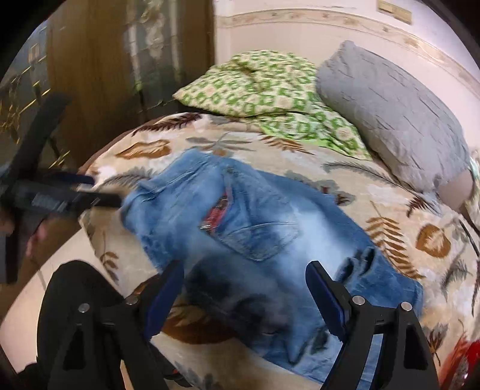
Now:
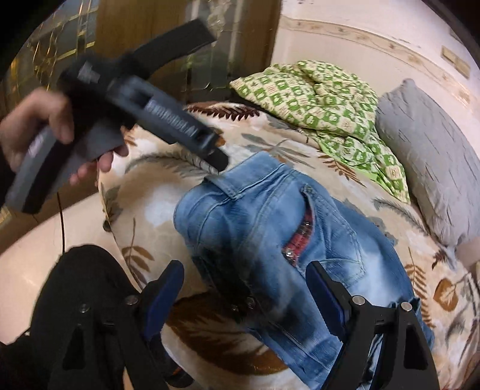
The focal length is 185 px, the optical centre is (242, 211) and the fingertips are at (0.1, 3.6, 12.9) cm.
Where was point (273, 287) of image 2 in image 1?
[190, 255]
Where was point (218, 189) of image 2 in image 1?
[145, 189]
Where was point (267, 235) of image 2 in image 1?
[184, 215]
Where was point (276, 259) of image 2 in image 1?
[192, 232]
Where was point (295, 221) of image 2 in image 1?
[213, 199]
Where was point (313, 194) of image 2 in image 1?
[235, 172]
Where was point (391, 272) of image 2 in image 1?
[337, 226]
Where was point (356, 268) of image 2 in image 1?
[288, 229]
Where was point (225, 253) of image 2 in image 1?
[153, 236]
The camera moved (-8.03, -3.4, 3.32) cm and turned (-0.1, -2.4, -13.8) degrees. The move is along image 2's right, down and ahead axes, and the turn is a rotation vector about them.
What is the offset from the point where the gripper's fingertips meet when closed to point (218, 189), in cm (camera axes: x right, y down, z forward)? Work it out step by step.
Same point in image 1: (145, 189)
Lens distortion: too large to triangulate
Estimated depth: about 18.6 cm
Right of the camera = (x - centre x) * depth / focal length = (218 - 242) * 18.6 / 185 = -2.4 cm
Down from the camera = (y - centre y) * depth / focal length = (189 - 211) * 18.6 / 185 = -2.2 cm
Offset = (right, down, depth) - fingertips = (-2.4, -2.2, 18.6) - (0.1, 3.6, 12.9) = (-2.5, -5.8, 5.7) cm
Would the fingertips close on that exact spot? no
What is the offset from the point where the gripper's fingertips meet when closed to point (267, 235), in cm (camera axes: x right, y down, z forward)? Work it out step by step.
Same point in image 1: (184, 215)
Lens distortion: small
With the camera's turn undone = (184, 215) rotated by (0.1, 2.4, 13.8) degrees = (193, 202)
Parallax in x = 193 - 267 = -74 px
Pixels from centre = 193 - 242 = -49 px
Depth = (focal length * move right - pixels from centre * move ahead) / parallax = (185 * (-8.03) - (-49) * 3.32) / (-74) = (-1485.55 - (-162.68)) / (-74) = -1322.87 / (-74) = 17.9 cm
Right of the camera = (x - centre x) * depth / focal length = (267 - 242) * 17.9 / 185 = 2.4 cm
Down from the camera = (y - centre y) * depth / focal length = (235 - 211) * 17.9 / 185 = 2.3 cm
Offset = (right, down, depth) - fingertips = (2.4, 2.3, 17.9) - (0.1, 3.6, 12.9) = (2.3, -1.3, 5.0) cm
Would the fingertips close on that exact spot? no
